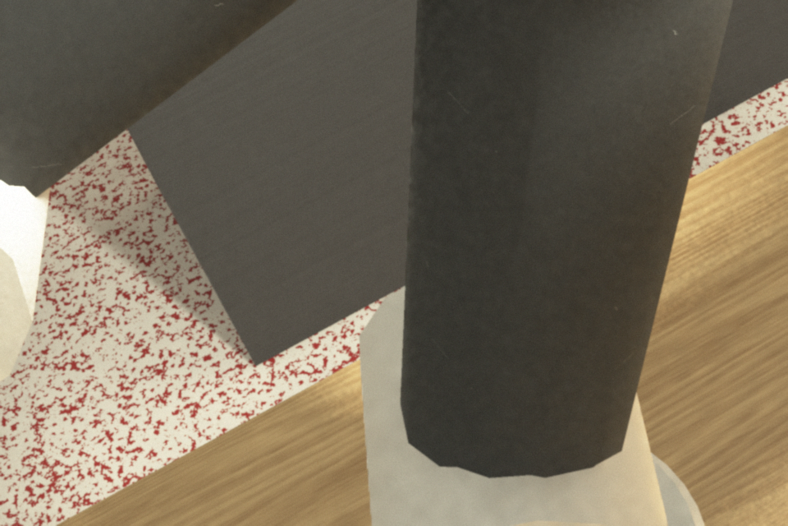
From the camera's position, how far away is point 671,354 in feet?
2.257

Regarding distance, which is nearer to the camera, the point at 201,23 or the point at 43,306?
the point at 201,23

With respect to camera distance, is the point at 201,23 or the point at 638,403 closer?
the point at 201,23

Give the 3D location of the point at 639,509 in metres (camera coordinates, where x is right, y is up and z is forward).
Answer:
(0.084, -0.085, 0.482)

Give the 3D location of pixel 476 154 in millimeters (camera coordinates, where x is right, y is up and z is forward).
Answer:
(22, 29, 375)

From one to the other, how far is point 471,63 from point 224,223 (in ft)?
3.517

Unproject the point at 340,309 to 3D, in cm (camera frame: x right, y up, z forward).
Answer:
(-6.0, -5.2, 156.1)

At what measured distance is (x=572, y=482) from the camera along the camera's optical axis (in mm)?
474

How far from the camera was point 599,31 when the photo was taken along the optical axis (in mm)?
334

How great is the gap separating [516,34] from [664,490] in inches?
12.35

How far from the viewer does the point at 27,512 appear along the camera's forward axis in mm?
1508

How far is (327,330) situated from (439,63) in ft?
3.983

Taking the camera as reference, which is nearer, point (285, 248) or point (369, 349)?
point (369, 349)

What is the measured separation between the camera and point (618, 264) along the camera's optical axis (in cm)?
40.0

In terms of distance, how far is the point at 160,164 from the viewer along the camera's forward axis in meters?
1.329

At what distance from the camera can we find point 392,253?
1.542m

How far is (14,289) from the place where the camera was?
360 millimetres

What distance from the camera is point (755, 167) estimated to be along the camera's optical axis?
0.754 m

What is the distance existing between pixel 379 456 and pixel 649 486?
0.324ft

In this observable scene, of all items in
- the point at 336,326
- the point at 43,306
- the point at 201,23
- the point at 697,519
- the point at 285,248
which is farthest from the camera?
the point at 43,306

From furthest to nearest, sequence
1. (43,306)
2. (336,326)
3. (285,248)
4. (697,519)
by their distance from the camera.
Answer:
(43,306) → (336,326) → (285,248) → (697,519)

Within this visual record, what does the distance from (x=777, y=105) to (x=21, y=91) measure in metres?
1.410

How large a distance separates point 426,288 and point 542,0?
12.8 cm
